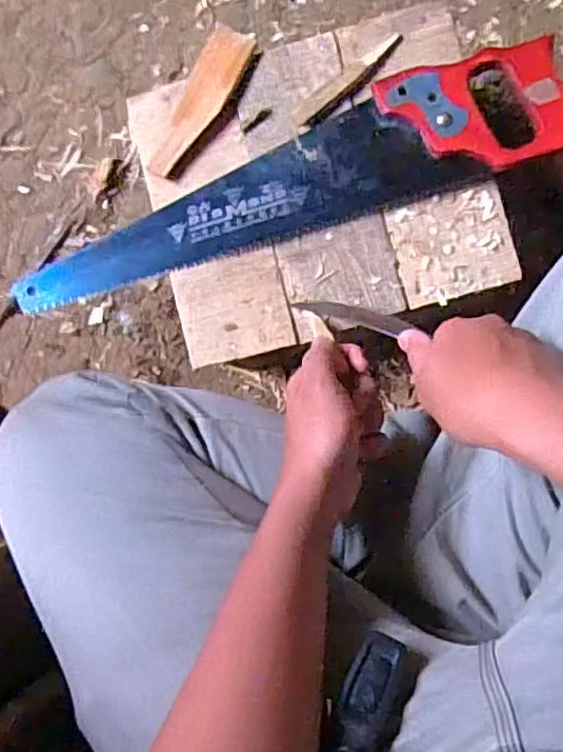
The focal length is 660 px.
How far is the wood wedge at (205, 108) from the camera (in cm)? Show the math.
Edge pixels: (239, 32), (161, 177)
Actual size ≈ 13.3 cm
Apparent size = √((239 - 161)² + (177 - 32)²) = 165 px
Depth = focal length · actual size / apparent size = 660 · 13.3 / 165 = 53.2 cm
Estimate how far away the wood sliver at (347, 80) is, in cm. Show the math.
Edge pixels: (294, 122), (403, 38)
Actual size ≈ 10.7 cm
Apparent size = √((403 - 294)² + (122 - 38)²) = 138 px
Depth = focal length · actual size / apparent size = 660 · 10.7 / 138 = 51.2 cm
